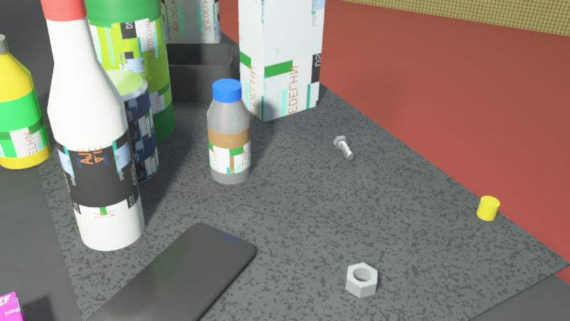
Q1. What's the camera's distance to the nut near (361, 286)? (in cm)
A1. About 43.2 cm

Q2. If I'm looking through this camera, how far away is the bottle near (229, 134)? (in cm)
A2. About 53.0 cm

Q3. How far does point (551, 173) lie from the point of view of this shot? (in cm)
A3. About 195.9 cm

